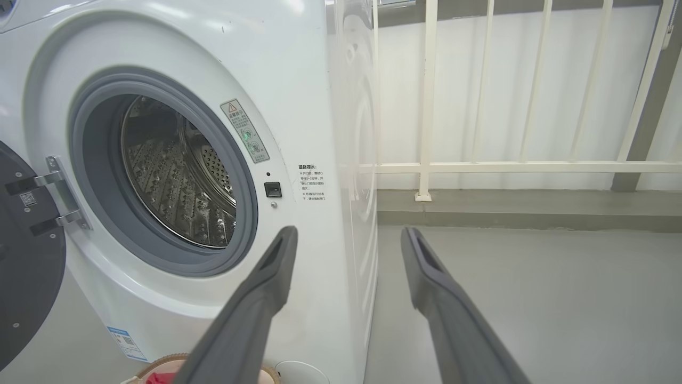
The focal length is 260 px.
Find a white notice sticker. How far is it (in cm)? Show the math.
Location: (311, 175)
Edge pixels: (311, 164), (314, 200)
Span in the image = sqrt((314 - 311)**2 + (200 - 164)**2) = 36 px
Actual span ~ 4.4 cm
Distance = focal length * actual span / span in the image = 260 * 4.4 / 36 = 31.8 cm
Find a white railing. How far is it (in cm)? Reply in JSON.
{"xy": [424, 167], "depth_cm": 115.7}
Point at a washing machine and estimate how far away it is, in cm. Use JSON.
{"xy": [188, 108], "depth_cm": 31.9}
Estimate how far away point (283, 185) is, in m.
0.340
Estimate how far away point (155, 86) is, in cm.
31.9
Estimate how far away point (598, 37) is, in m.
0.886
